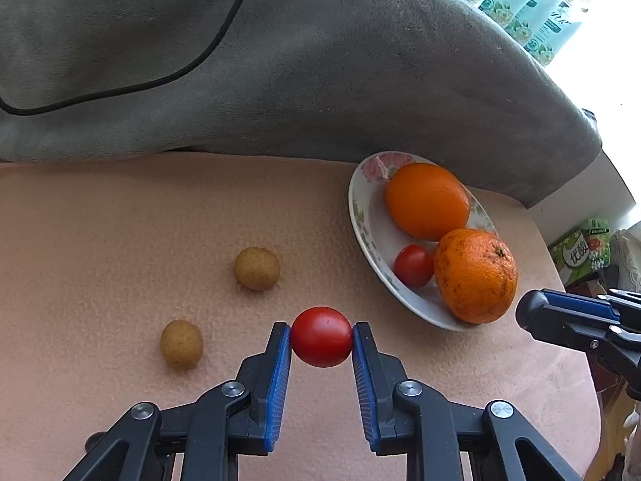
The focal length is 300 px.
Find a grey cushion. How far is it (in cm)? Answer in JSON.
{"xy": [347, 56], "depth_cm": 15.2}
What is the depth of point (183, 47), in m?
0.14
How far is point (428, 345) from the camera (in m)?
0.22
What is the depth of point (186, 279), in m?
0.18
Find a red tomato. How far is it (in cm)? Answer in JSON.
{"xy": [320, 336], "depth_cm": 10.9}
